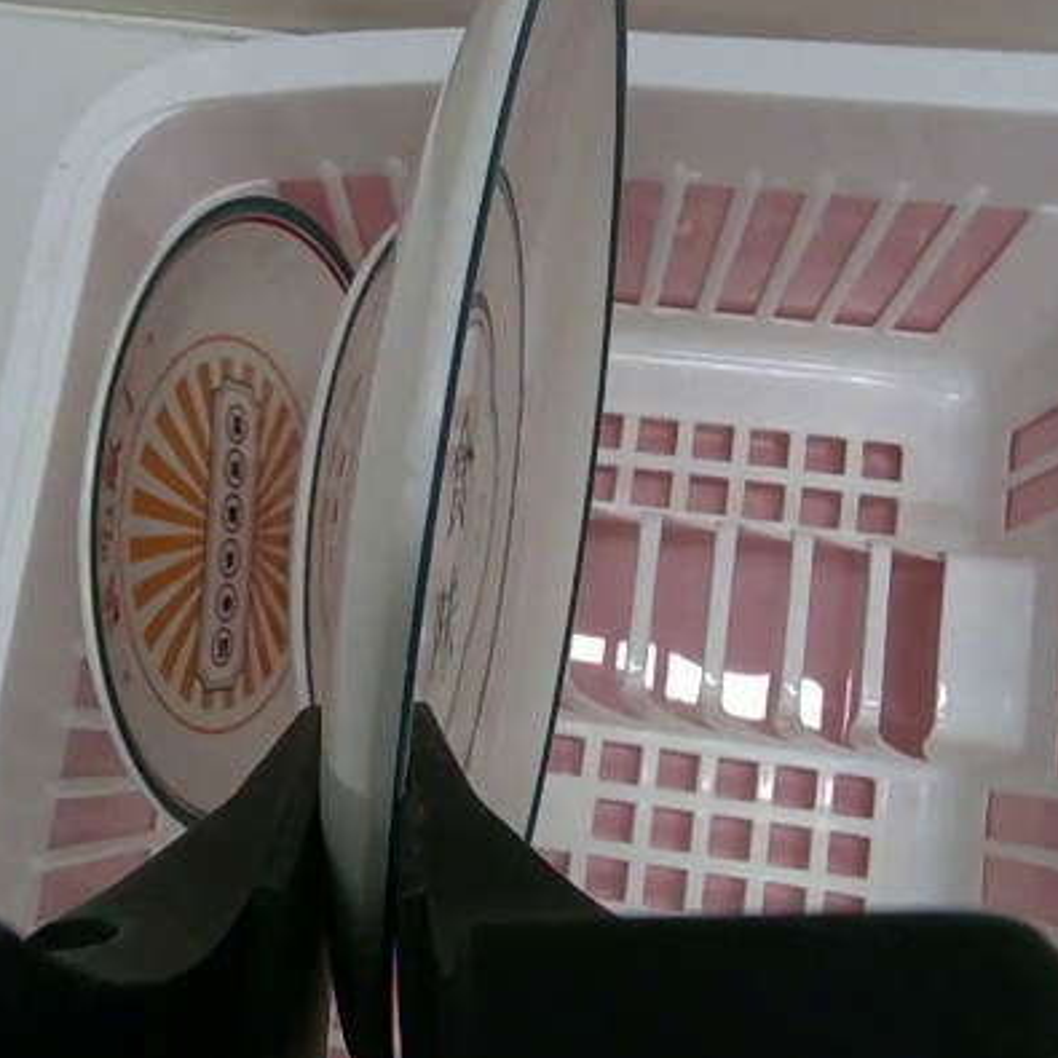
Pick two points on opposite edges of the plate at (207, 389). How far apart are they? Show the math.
Real size ≈ 15.4 cm
Edge pixels: (170, 811), (236, 196)
Size in the image = √((236 - 170)² + (811 - 196)²) = 619 px
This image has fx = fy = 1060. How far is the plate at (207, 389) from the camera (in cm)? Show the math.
Depth = focal length · real size / size in the image = 1060 · 15.4 / 619 = 26.4 cm
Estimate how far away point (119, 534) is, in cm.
24.8
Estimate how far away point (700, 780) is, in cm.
36.3
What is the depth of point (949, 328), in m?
0.350
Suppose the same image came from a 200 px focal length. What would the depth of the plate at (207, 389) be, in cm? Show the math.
Depth = focal length · real size / size in the image = 200 · 15.4 / 619 = 5.0 cm
